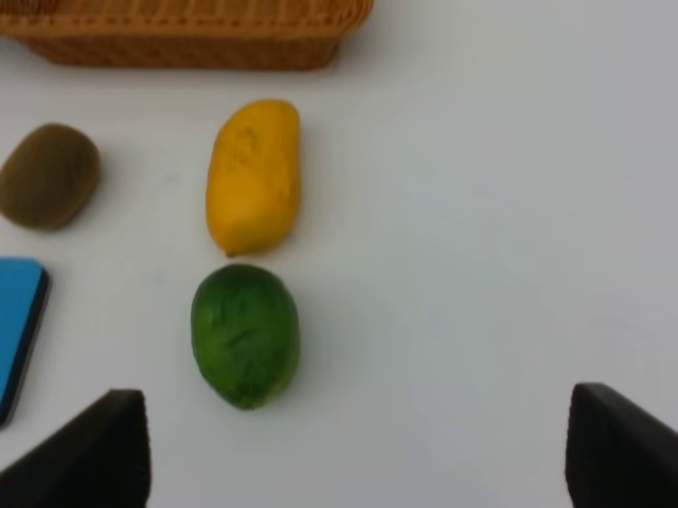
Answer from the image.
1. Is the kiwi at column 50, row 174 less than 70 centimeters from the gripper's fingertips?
yes
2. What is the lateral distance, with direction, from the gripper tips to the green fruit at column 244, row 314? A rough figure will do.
5 centimeters to the left
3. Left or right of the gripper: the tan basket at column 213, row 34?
left
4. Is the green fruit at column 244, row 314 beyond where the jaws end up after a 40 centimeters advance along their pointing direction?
no
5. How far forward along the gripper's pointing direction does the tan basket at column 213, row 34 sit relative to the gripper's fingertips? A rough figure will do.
approximately 35 centimeters
